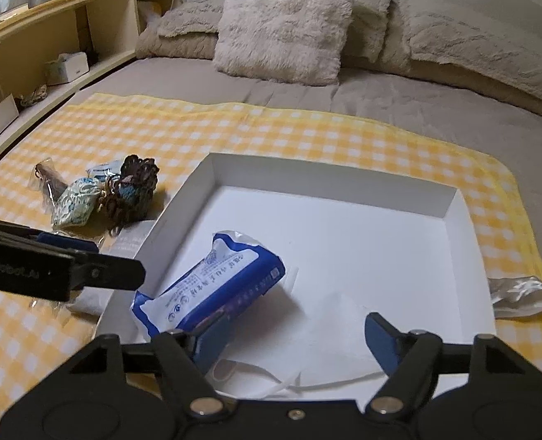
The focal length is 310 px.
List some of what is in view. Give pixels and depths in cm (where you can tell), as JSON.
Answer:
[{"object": "wooden shelf", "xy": [45, 50]}, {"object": "silver wrapper", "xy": [519, 289], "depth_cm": 24.5}, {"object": "white face mask", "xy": [333, 339], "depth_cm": 24.9}, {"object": "white shallow box", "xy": [333, 185], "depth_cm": 36.7}]

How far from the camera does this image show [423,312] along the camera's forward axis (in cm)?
26.1

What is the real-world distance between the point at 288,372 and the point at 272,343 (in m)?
0.03

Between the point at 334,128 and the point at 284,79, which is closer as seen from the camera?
the point at 334,128

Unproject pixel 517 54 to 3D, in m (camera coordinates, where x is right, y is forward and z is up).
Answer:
(0.705, 0.591, 0.518)

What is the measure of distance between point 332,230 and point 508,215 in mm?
278

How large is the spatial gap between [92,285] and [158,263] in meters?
0.17

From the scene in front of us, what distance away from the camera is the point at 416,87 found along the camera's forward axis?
27.30 inches

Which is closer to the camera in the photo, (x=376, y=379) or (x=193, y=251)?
(x=376, y=379)

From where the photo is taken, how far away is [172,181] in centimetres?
43.0

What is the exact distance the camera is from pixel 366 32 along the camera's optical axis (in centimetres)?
70.9

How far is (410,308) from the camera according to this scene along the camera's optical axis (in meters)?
0.27

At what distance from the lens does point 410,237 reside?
1.080 feet

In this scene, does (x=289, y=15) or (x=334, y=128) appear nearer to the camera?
(x=334, y=128)

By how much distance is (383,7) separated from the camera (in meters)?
0.73

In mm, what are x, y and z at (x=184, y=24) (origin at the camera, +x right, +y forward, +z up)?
(-283, 793, 612)

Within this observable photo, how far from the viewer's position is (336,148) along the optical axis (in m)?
0.47

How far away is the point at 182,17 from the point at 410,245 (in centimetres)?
93.4
